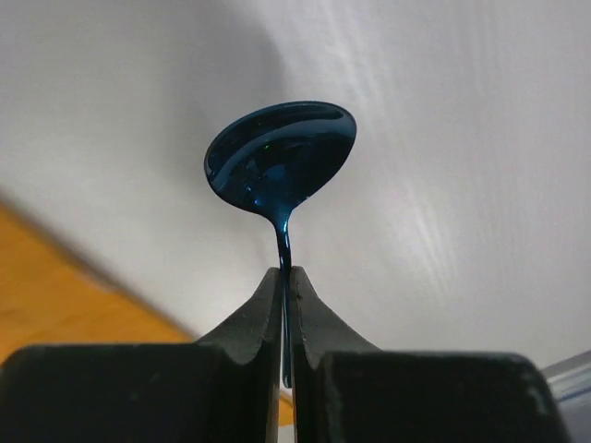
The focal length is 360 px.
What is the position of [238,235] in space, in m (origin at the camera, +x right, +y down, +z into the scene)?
(-0.027, 0.005, 0.172)

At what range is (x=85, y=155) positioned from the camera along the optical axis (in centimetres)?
13.5

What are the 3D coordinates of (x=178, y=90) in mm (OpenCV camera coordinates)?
(-41, -47, 127)

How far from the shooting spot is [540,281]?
24.3 cm

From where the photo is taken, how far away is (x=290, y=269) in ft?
0.45

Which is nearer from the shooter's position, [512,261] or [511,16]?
[511,16]

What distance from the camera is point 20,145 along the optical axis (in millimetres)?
129

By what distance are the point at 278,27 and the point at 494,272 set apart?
19.5 centimetres

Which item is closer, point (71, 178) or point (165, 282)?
point (71, 178)

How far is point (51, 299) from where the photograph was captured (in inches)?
6.89

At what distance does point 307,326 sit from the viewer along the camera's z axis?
8.6cm

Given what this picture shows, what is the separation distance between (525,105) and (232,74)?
12.6cm

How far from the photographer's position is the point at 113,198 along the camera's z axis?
149 millimetres

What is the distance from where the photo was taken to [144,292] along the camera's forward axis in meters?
0.18

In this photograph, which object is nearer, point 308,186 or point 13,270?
point 308,186

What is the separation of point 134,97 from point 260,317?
90 millimetres

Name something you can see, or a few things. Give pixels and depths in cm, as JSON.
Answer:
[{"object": "glossy blue metal spoon", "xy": [279, 157], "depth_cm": 11.7}]

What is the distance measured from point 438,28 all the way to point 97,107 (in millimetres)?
125
